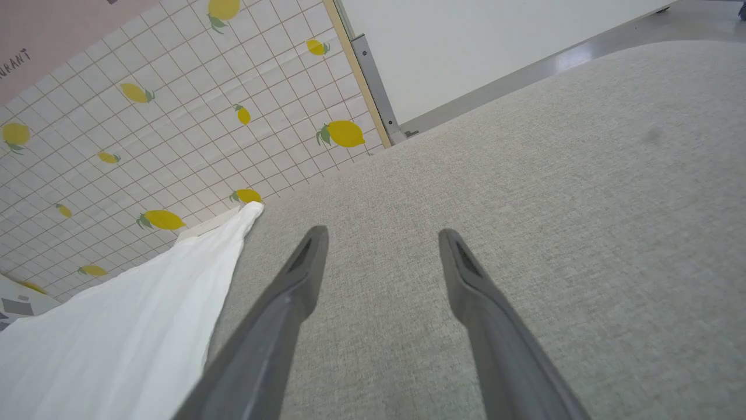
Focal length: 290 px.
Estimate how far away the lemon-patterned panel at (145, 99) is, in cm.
68.6
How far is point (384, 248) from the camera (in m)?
0.178
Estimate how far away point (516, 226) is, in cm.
15.4
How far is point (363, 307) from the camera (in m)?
0.149
